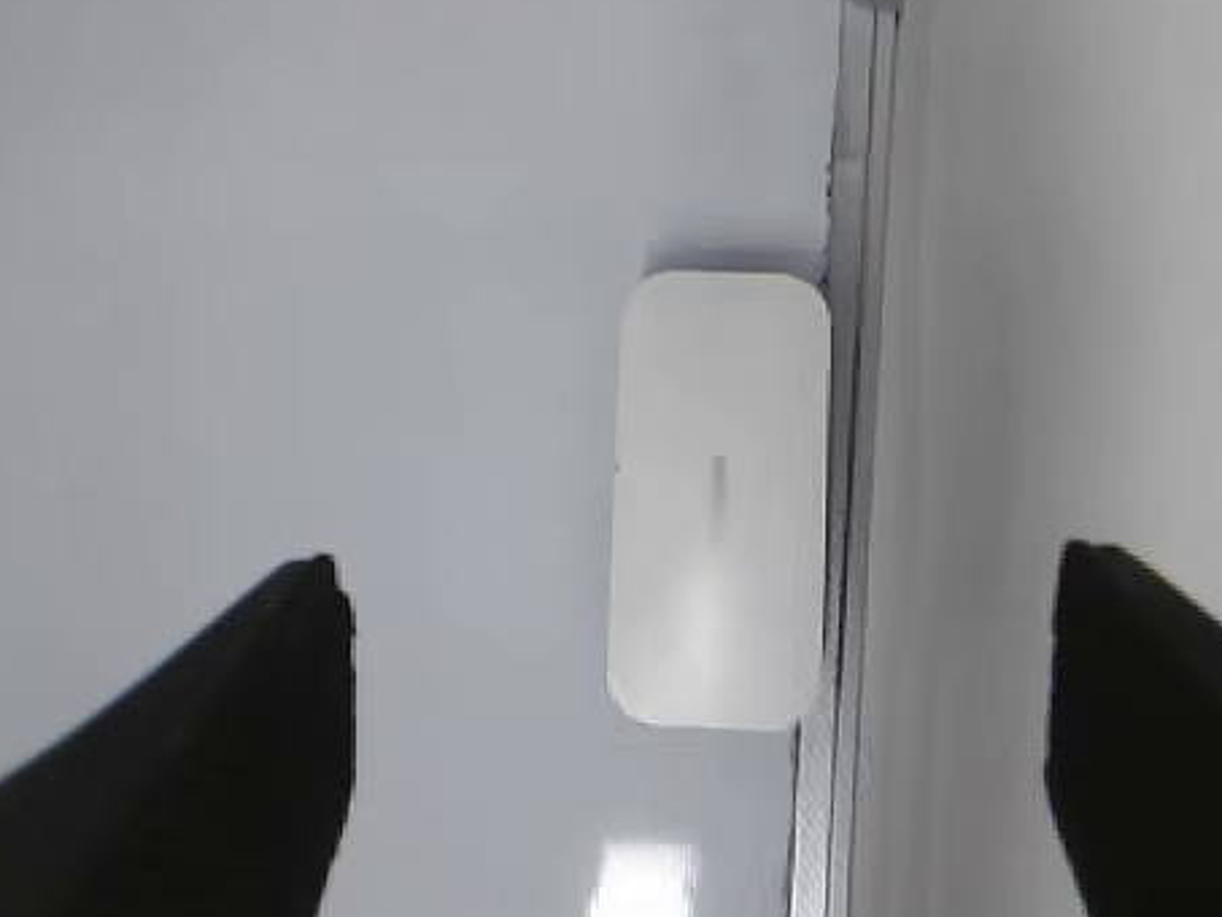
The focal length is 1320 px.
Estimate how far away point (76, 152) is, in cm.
43.0
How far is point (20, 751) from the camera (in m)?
0.409
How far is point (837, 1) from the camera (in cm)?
41.9
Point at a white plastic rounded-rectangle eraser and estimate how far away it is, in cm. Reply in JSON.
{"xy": [721, 360], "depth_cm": 40.8}
